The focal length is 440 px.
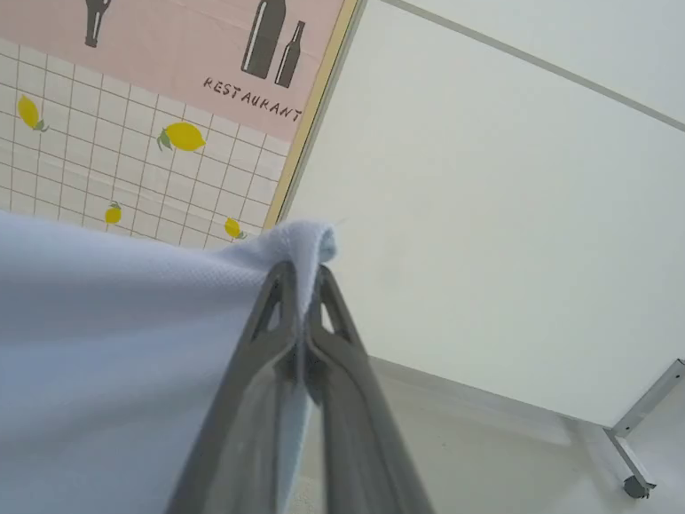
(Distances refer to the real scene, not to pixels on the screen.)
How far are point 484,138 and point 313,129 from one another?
37.5 centimetres

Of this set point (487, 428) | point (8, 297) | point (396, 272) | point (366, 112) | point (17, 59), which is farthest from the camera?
point (487, 428)

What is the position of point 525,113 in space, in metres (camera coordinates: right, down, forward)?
(0.368, -0.291, 0.919)

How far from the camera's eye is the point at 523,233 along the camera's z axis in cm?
106.5

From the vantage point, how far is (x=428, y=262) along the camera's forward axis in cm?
109.2

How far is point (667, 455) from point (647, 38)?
1.336m

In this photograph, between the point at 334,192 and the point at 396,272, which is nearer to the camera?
the point at 334,192

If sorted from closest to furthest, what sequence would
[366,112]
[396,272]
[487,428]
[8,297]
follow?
[8,297] → [366,112] → [396,272] → [487,428]

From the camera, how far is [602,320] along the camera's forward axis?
1199mm

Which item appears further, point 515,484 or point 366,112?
point 515,484

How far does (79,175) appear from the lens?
76.9 centimetres

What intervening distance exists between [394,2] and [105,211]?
68.0cm

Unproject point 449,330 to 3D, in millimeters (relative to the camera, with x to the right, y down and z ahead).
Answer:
(276, 191, 1200)

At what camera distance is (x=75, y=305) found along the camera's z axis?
15.0 centimetres

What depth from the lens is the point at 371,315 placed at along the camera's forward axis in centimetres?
116.5

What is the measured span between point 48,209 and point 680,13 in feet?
4.067

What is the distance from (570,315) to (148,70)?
112.3 centimetres

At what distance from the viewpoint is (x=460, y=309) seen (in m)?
1.165

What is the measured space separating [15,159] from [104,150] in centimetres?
18.0

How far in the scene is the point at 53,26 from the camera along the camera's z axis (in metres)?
0.644

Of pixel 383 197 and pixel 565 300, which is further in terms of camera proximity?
pixel 565 300

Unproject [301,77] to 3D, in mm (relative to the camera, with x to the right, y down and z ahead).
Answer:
(-67, -299, 716)

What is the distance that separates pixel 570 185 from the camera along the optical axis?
3.294ft
